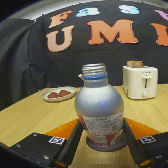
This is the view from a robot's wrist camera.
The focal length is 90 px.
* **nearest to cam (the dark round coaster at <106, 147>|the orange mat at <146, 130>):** The orange mat
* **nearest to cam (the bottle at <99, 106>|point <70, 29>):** The bottle at <99, 106>
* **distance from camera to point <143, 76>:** 33.3 centimeters
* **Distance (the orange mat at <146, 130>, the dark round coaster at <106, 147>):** 9.7 centimeters
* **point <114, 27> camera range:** 59.5 centimeters
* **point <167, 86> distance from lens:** 41.0 centimeters
